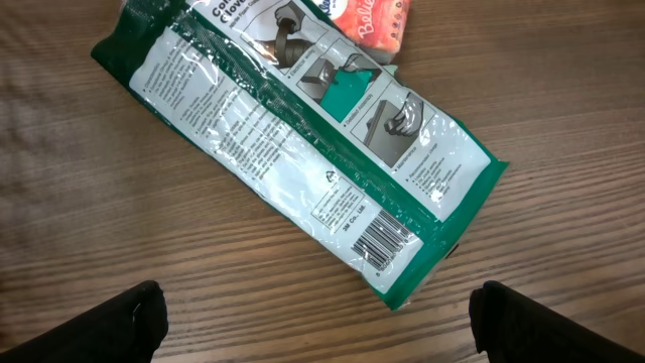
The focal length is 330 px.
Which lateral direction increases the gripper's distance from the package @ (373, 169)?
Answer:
left
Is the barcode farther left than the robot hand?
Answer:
No.
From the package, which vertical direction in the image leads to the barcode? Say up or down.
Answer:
down
